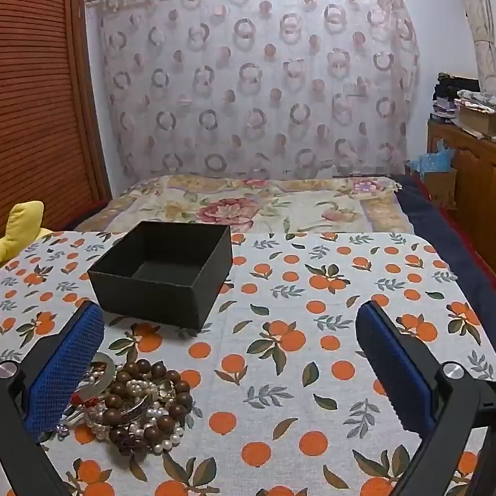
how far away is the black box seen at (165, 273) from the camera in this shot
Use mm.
Around 400 mm
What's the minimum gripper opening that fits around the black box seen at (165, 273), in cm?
Around 14.7 cm
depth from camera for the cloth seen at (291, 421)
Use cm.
Around 19.7 cm
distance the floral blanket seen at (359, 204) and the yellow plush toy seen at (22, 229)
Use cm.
Around 119.3 cm
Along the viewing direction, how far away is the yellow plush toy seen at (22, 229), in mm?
Around 630 mm
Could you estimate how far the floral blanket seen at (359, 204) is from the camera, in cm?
Around 121.6 cm
